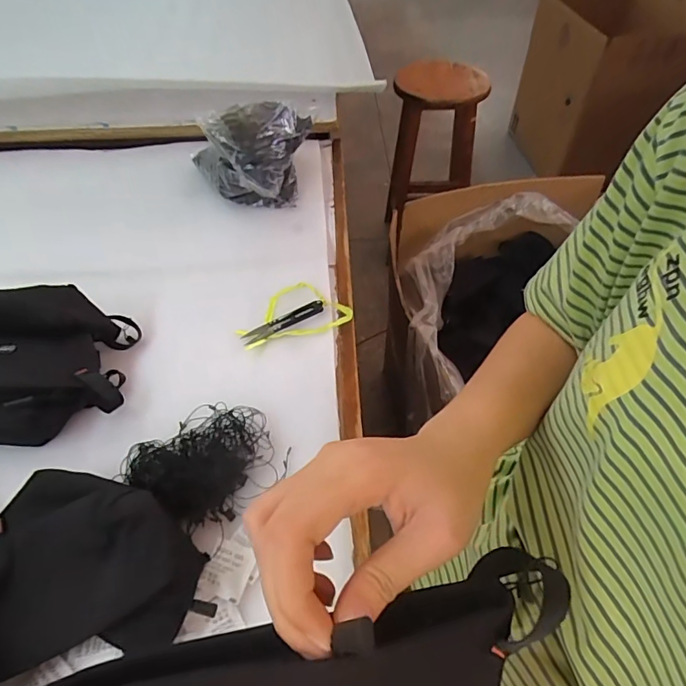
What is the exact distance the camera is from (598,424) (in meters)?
0.255

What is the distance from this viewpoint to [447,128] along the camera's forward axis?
209.4 centimetres

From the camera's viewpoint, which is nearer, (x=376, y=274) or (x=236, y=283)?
(x=236, y=283)

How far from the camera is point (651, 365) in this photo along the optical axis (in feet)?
0.741

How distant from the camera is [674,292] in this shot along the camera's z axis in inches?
8.67

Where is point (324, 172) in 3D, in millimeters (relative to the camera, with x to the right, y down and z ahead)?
(-31, -283, 783)

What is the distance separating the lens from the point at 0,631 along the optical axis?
335 mm

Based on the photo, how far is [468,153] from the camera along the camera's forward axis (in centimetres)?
153.2

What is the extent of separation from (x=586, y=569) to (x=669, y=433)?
97 millimetres

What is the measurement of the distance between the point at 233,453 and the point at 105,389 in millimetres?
146

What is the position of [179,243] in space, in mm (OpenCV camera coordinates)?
(-231, -141, 667)

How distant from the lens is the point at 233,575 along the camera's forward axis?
0.383 meters

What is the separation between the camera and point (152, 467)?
16.70 inches

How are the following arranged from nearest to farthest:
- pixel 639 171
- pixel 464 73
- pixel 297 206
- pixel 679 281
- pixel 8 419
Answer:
pixel 679 281 → pixel 639 171 → pixel 8 419 → pixel 297 206 → pixel 464 73

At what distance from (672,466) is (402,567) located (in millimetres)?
135

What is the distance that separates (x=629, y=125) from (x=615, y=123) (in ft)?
0.172

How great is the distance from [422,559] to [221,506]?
27.4cm

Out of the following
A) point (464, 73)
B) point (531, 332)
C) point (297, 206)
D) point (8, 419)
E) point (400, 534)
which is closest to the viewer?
point (400, 534)

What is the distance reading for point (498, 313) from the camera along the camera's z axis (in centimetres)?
120.1

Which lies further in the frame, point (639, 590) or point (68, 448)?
point (68, 448)

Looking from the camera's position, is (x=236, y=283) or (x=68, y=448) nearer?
(x=68, y=448)

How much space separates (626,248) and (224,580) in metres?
0.373

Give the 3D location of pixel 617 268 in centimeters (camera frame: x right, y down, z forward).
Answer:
(16.5, -4.4, 28.3)
